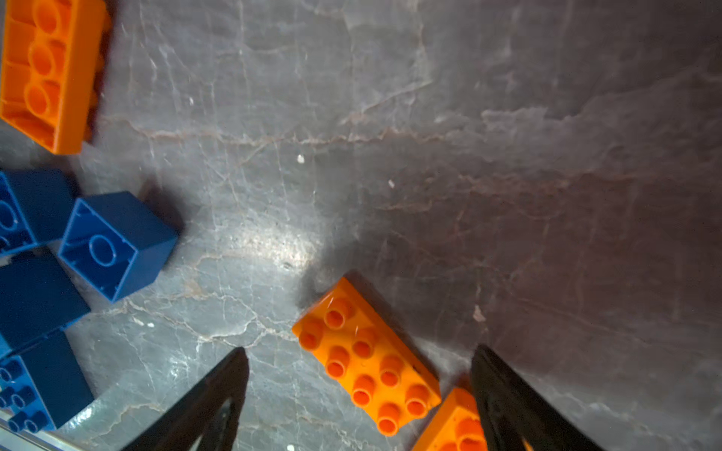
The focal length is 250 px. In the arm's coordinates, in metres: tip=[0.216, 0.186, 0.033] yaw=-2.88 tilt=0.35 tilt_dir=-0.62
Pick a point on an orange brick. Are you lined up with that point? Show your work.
Orange brick: at (367, 359)
Going straight down, the gripper lands at: (359, 343)
Error right in the image ≈ 0.003 m
Error up in the image ≈ -0.009 m
Image right, in the arm's axes = (cos(yaw), sin(yaw)) = (cos(-2.88), sin(-2.88)) = (-0.966, -0.259)
Image up, in the arm's axes = (-sin(yaw), cos(yaw)) = (0.259, -0.966)
Move = error right * image right + error up * image up = 0.003 * (-0.966, -0.259) + (-0.009) * (0.259, -0.966) = (-0.005, 0.008) m
New position = tip + move = (0.216, 0.186) + (-0.005, 0.008) = (0.211, 0.194) m
Distance to move = sqrt((-0.005)^2 + 0.008^2) = 0.009 m
Lined up (within 0.02 m)? 0.009 < 0.02, so yes
